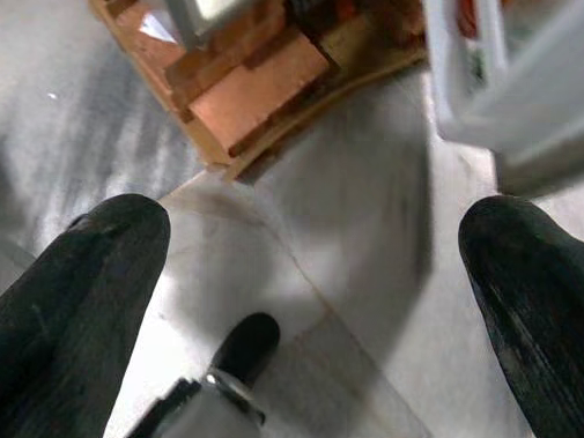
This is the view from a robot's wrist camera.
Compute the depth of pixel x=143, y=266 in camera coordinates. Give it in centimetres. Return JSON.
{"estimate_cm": 9.0}
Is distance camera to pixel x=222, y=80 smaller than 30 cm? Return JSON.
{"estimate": false}
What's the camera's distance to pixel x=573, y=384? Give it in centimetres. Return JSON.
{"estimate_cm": 6.9}
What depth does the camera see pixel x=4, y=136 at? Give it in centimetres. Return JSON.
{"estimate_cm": 70.0}
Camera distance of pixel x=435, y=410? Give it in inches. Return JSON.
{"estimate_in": 26.1}
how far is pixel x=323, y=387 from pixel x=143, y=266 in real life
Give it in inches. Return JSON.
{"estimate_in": 24.3}
